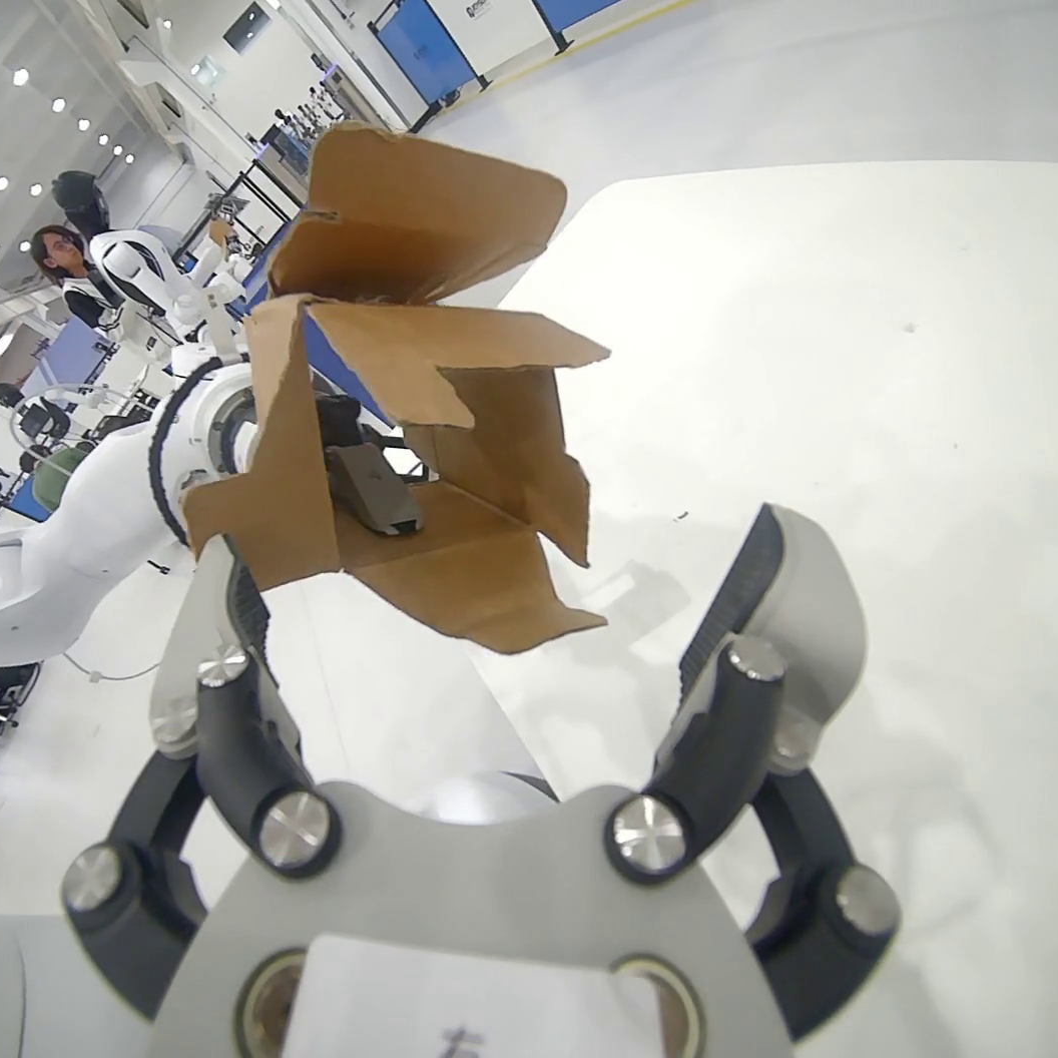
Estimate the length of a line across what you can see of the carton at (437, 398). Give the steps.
Actual size ≈ 14.0 cm
Opposite edges: (384, 598), (501, 161)
Size in the image = sqrt((501 - 384)^2 + (598 - 161)^2) = 452 px
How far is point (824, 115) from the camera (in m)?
1.517
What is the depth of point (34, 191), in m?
4.815
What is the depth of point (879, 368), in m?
0.334
